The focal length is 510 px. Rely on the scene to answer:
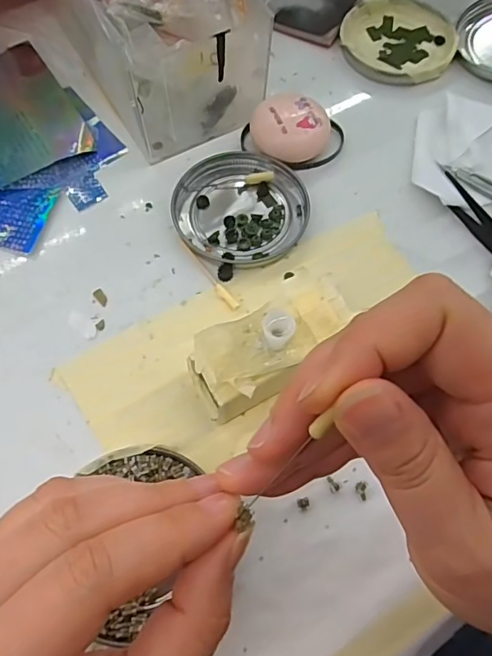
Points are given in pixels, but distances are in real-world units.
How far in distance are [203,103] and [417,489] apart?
0.874 ft

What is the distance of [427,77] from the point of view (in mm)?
349

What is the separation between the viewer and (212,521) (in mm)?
143

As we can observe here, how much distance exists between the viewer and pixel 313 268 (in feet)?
0.964

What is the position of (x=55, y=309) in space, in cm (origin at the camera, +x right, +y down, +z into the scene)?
(-10.5, -1.0, 28.2)

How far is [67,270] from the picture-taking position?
29.2 cm

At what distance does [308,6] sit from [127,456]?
340 millimetres

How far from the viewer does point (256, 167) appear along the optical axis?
1.057 ft

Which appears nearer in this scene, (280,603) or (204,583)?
(204,583)

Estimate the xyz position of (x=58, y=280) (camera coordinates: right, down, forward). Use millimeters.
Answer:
(-106, -27, 289)

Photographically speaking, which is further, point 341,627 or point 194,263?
point 194,263

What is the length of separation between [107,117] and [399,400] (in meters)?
0.297

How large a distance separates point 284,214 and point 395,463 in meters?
0.208

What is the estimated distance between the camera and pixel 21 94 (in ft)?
1.133

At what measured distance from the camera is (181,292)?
0.941 ft

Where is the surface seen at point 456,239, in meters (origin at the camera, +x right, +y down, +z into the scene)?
(0.124, -0.052, 0.301)

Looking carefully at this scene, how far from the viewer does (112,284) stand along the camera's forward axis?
0.948 ft

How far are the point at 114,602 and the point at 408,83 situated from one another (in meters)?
0.354

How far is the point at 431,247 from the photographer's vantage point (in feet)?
0.979

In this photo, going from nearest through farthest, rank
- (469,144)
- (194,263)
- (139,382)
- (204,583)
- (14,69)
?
(204,583), (139,382), (194,263), (469,144), (14,69)

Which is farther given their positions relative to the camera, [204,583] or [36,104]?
[36,104]

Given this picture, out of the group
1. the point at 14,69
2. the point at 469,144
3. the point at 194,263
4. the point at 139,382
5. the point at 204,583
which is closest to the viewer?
the point at 204,583
